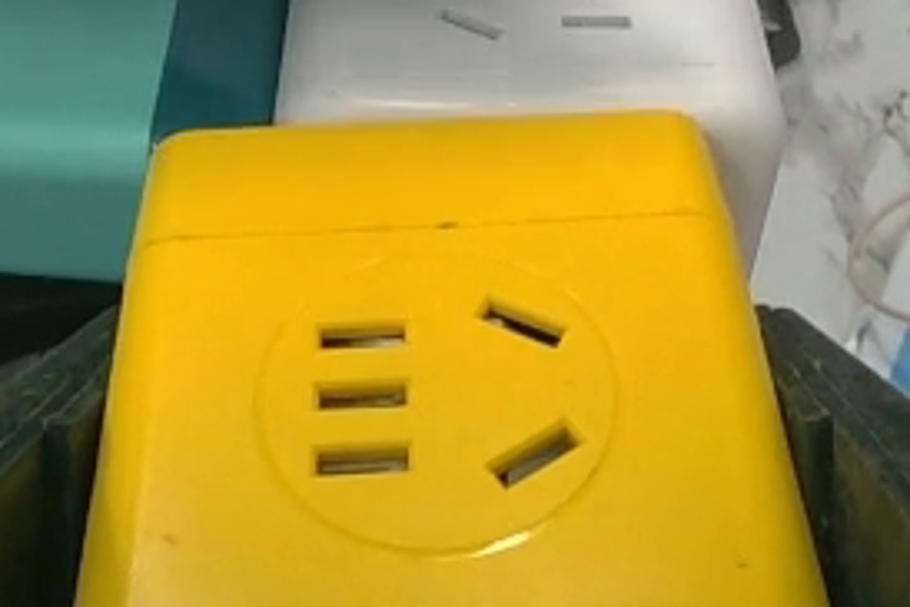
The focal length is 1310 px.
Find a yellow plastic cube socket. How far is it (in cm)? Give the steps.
Location: (446, 522)
Edge pixels: (92, 530), (792, 484)
Apparent span = sqrt((792 - 92)^2 + (530 - 484)^2) = 702 px
Real span ≈ 5.5 cm
Distance = focal length * real span / apparent span = 1310 * 5.5 / 702 = 10.3 cm
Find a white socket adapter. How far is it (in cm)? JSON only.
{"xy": [616, 4], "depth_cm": 14.5}
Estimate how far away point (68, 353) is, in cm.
12.4
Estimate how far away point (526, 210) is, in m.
0.121
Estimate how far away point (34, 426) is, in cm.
10.3
